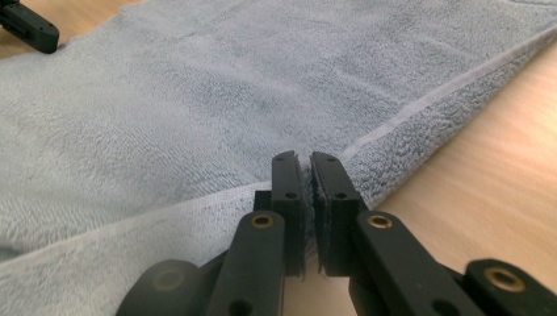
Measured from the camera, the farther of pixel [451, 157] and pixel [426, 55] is pixel [426, 55].
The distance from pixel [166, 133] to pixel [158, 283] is 138 millimeters.
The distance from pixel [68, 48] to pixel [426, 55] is 318 millimeters.
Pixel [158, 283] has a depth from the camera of 53 millimeters.
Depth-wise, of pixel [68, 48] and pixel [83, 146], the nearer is pixel [83, 146].
